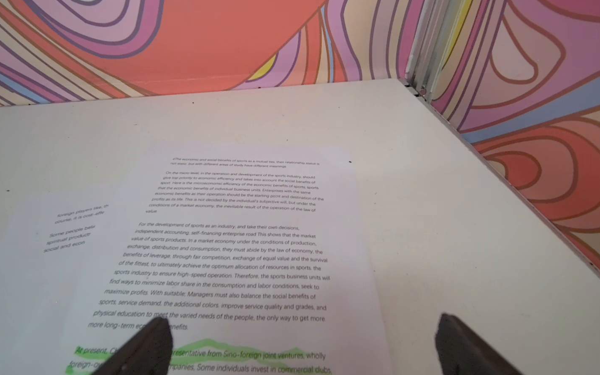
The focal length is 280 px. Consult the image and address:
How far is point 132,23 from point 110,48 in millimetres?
45

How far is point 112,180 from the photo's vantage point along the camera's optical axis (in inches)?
10.26

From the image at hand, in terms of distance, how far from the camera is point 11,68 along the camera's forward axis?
1.138 ft

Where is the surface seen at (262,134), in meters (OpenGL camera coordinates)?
(-0.043, 0.056, -0.316)

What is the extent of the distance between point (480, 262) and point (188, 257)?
214 millimetres

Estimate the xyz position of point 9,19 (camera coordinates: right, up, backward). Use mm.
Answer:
(-334, 182, -317)

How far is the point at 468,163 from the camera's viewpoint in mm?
288

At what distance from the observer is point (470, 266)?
0.209 m

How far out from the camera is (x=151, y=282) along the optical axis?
195mm

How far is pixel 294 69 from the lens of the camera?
0.409 meters

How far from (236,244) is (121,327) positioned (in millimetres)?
82

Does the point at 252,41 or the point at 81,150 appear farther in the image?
the point at 252,41

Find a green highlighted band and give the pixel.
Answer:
[206,354]

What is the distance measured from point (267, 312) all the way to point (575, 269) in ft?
0.733

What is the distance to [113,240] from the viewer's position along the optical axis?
0.713ft

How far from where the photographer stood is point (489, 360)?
7.3cm

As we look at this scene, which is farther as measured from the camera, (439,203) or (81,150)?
(81,150)

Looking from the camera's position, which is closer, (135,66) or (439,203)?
(439,203)
